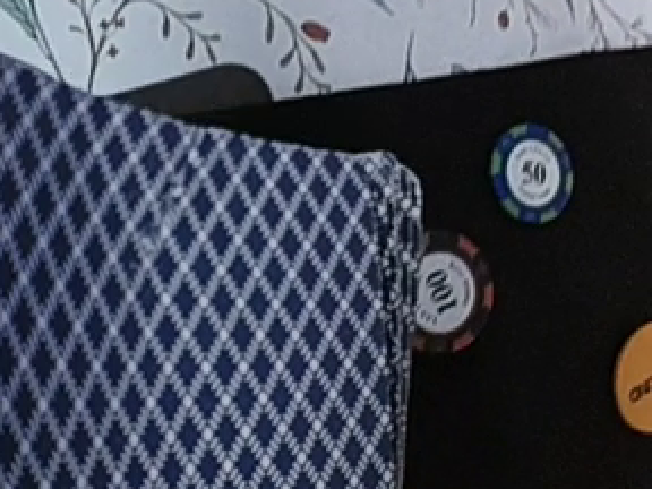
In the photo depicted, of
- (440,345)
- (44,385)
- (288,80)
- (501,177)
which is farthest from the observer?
(501,177)

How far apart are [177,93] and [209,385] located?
0.201 metres

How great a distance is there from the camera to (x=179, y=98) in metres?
0.263

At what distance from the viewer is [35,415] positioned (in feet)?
0.223

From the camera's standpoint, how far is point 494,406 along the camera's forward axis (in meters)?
0.291

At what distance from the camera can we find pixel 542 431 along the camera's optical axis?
297mm

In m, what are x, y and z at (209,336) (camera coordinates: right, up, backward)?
(-0.012, -0.009, -0.078)

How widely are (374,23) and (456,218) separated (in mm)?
81

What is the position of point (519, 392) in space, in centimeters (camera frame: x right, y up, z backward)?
(7.6, -5.8, -29.5)

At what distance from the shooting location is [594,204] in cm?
31.3

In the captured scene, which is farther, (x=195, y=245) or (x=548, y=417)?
(x=548, y=417)

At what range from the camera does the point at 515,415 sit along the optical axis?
0.962 feet

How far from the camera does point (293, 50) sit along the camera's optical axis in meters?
0.278

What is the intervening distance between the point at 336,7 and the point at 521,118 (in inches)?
3.45

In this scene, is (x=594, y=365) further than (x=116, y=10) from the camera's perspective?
Yes

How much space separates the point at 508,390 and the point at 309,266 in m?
0.229

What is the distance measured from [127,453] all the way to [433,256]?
0.188m

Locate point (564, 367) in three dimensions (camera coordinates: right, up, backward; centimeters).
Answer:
(9.7, -5.1, -30.2)

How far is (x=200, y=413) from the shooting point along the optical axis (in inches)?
3.02

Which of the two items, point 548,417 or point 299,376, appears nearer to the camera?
point 299,376

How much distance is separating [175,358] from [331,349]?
0.017 meters

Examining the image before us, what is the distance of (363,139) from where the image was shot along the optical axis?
0.281m

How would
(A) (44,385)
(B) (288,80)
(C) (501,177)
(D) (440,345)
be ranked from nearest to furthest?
(A) (44,385), (D) (440,345), (B) (288,80), (C) (501,177)
